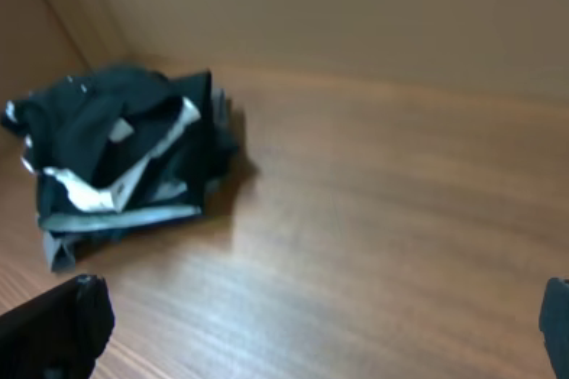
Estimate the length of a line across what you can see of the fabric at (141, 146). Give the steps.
True size ≈ 26.3 cm
Endpoints: (38, 181), (226, 118)
Size in pixels = √((226 - 38)² + (181 - 118)²) = 198 px
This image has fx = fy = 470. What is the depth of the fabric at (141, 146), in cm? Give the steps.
Distance from the camera = focal length · true size / size in pixels = 470 · 26.3 / 198 = 62.4 cm
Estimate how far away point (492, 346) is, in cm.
43.5
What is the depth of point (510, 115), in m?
0.648
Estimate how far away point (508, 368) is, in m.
0.419
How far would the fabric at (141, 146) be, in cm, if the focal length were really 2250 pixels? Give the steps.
Distance from the camera = focal length · true size / size in pixels = 2250 · 26.3 / 198 = 298.9 cm
